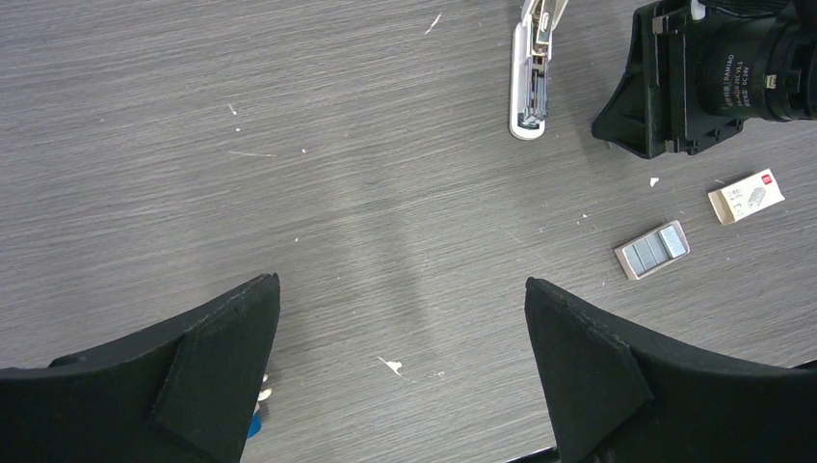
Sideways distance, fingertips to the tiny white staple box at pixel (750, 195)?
right 30.2 centimetres
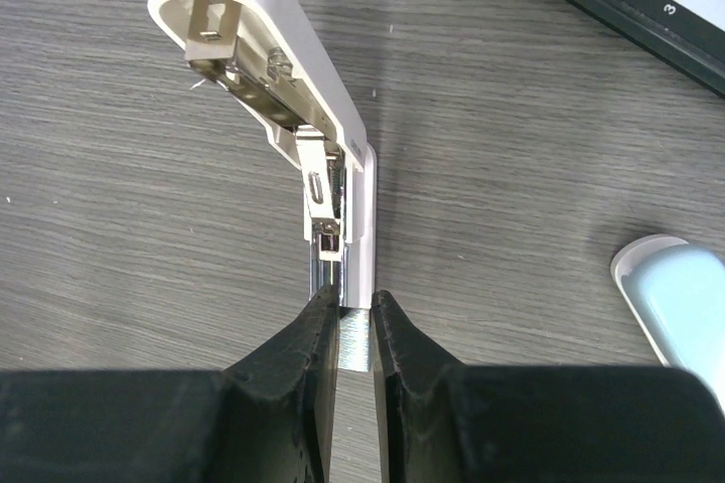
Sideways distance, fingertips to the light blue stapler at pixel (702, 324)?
right 11.4 centimetres
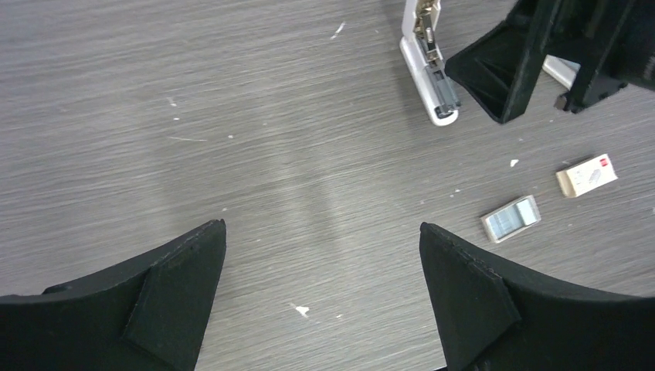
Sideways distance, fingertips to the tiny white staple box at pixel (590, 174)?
right 29.1 centimetres
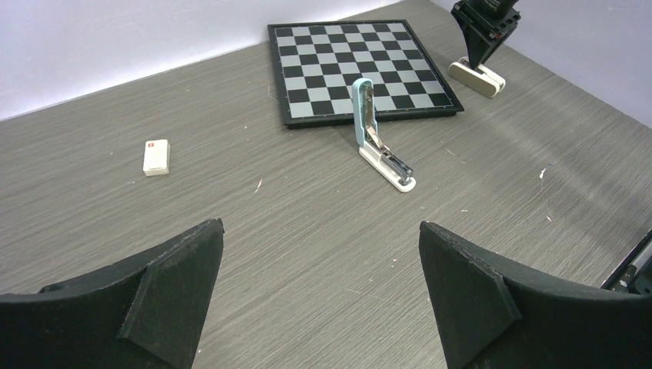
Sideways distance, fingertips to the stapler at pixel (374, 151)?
right 7.5 centimetres
